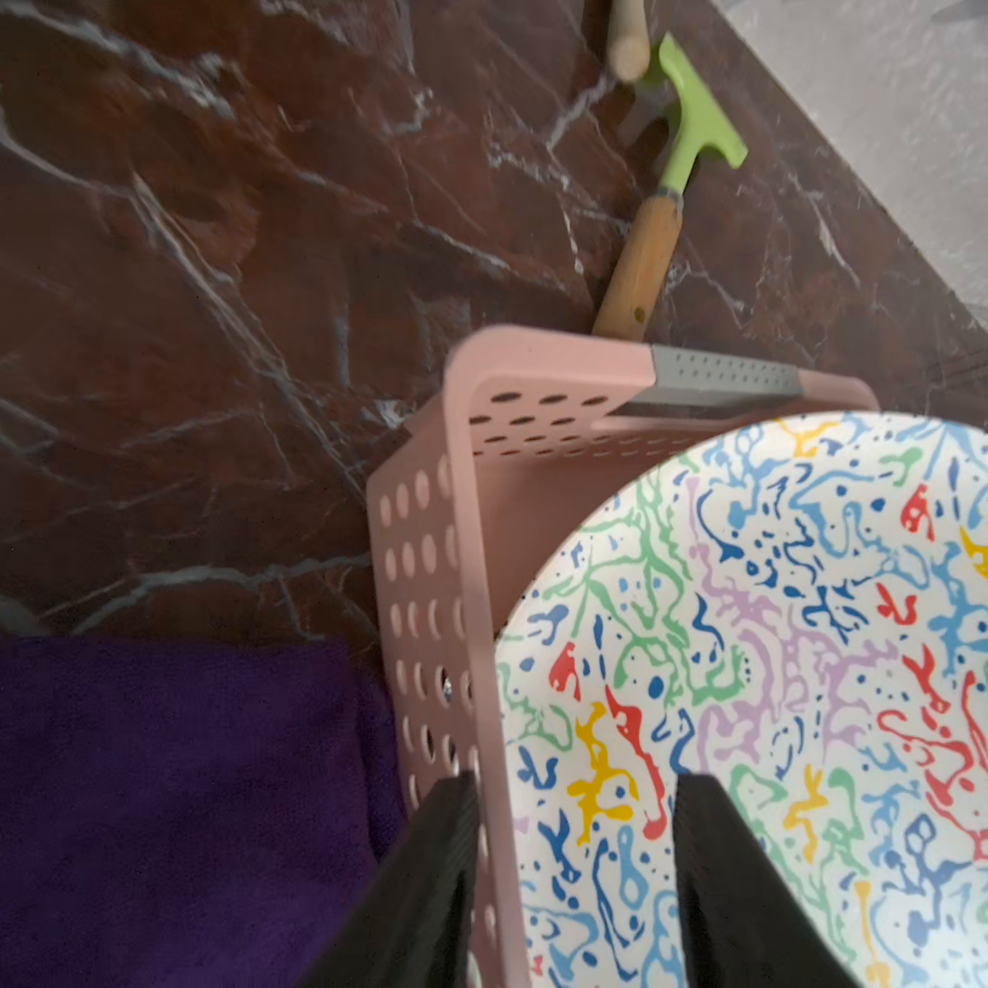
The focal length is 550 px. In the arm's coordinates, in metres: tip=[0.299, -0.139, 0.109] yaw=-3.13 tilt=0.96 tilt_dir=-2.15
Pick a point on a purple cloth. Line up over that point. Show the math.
Purple cloth: pixel (80, 811)
Spot straight below the gripper: (516, 786)
Gap right in the picture: about -0.067 m
Gap up in the picture: about -0.005 m
Picture right, in the arm's axes = (cos(yaw), sin(yaw)) = (cos(-3.13), sin(-3.13)) = (-1.000, -0.012)
Picture up, in the arm's axes = (-sin(yaw), cos(yaw)) = (0.012, -1.000)
Move = gap right * picture right + gap up * picture up = -0.067 * (-1.000, -0.012) + (-0.005) * (0.012, -1.000) = (0.067, 0.006) m
New position = tip + move = (0.299, -0.139) + (0.067, 0.006) = (0.366, -0.133) m
Distance to move = sqrt(0.067^2 + 0.006^2) = 0.067 m
Lined up to begin with (within 0.02 m)? 0.067 >= 0.02, so no
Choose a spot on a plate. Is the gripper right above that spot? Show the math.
Plate: pixel (865, 615)
Spot straight below the gripper: (516, 786)
Gap right in the picture: about 0.138 m
Gap up in the picture: about 0.036 m
Picture right, in the arm's axes = (cos(yaw), sin(yaw)) = (cos(-3.13), sin(-3.13)) = (-1.000, -0.012)
Picture up, in the arm's axes = (-sin(yaw), cos(yaw)) = (0.012, -1.000)
Move = gap right * picture right + gap up * picture up = 0.138 * (-1.000, -0.012) + 0.036 * (0.012, -1.000) = (-0.138, -0.038) m
New position = tip + move = (0.299, -0.139) + (-0.138, -0.038) = (0.161, -0.177) m
Distance to move = sqrt((-0.138)^2 + (-0.038)^2) = 0.143 m
Lined up (within 0.02 m)? 0.143 >= 0.02, so no
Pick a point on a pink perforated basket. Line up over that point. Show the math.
Pink perforated basket: pixel (557, 413)
Spot straight below the gripper: (516, 786)
Gap right in the picture: about 0.025 m
Gap up in the picture: about 0.089 m
Picture right, in the arm's axes = (cos(yaw), sin(yaw)) = (cos(-3.13), sin(-3.13)) = (-1.000, -0.012)
Picture up, in the arm's axes = (-sin(yaw), cos(yaw)) = (0.012, -1.000)
Move = gap right * picture right + gap up * picture up = 0.025 * (-1.000, -0.012) + 0.089 * (0.012, -1.000) = (-0.024, -0.089) m
New position = tip + move = (0.299, -0.139) + (-0.024, -0.089) = (0.275, -0.228) m
Distance to move = sqrt((-0.024)^2 + (-0.089)^2) = 0.092 m
Lined up to begin with (within 0.02 m)? 0.092 >= 0.02, so no
